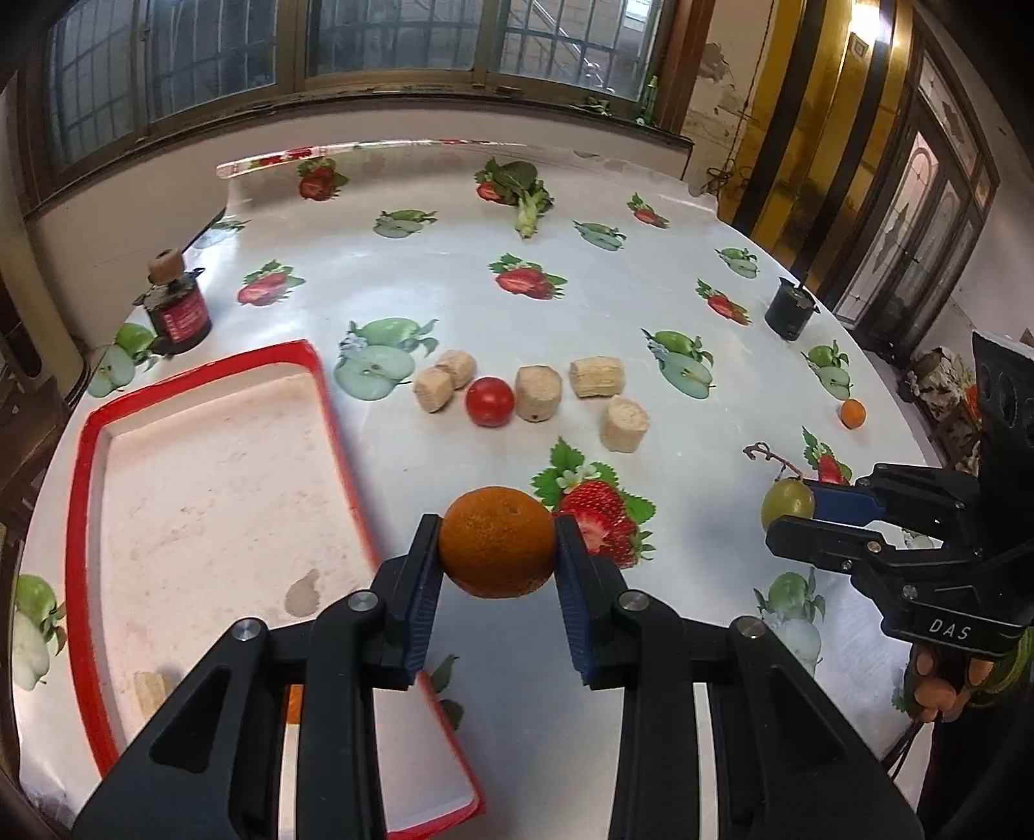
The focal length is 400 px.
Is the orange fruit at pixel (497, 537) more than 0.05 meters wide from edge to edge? No.
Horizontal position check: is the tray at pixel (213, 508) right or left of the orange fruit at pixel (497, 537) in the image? Left.
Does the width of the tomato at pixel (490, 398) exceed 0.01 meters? Yes.
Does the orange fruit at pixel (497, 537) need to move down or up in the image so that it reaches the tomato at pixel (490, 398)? Up.
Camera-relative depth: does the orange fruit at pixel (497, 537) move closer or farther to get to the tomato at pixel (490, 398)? Farther.
